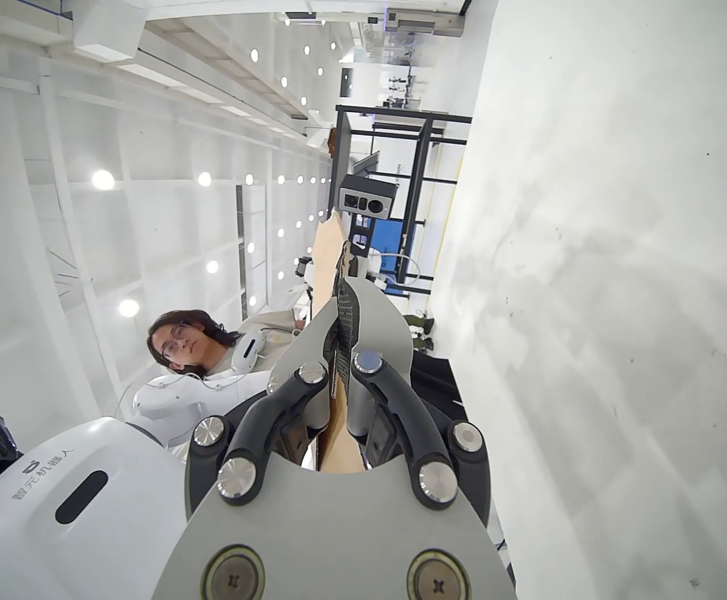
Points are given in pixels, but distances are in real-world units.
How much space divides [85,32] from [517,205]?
372.3cm

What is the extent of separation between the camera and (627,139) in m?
0.148

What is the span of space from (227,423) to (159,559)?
39.1 centimetres

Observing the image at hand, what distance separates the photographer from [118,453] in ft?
1.192

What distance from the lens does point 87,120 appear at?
2670 mm

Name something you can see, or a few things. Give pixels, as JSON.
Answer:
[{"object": "carton", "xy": [325, 261]}]

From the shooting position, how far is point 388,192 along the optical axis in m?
0.308

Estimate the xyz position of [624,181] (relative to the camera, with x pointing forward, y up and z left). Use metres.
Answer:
(0.150, 0.069, -0.171)

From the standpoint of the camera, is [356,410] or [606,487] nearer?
[356,410]

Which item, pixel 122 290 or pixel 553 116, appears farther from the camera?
pixel 122 290

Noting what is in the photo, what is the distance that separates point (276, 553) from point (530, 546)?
246 mm

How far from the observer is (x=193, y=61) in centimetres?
339.5

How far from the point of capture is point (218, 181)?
4.280 meters

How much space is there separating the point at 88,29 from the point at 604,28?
3.743 meters

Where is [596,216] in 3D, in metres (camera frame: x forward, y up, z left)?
(0.173, 0.053, -0.172)

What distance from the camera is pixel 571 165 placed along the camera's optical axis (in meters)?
0.203

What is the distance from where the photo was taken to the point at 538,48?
0.263m

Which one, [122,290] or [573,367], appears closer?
[573,367]
